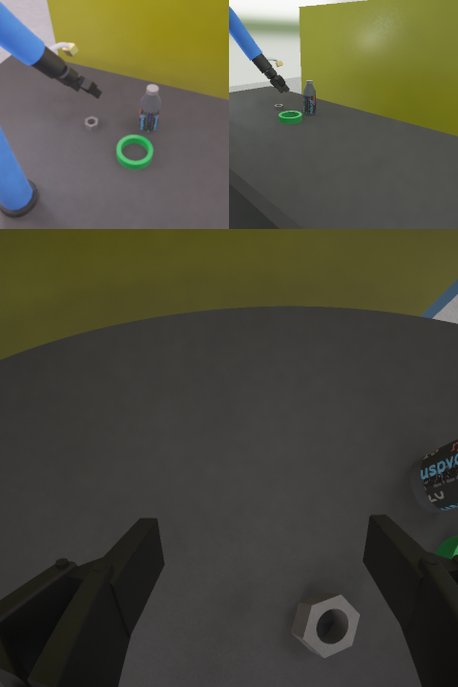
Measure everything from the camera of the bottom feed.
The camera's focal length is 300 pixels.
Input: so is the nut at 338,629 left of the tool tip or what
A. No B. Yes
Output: A
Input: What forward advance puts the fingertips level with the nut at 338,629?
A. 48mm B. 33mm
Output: B
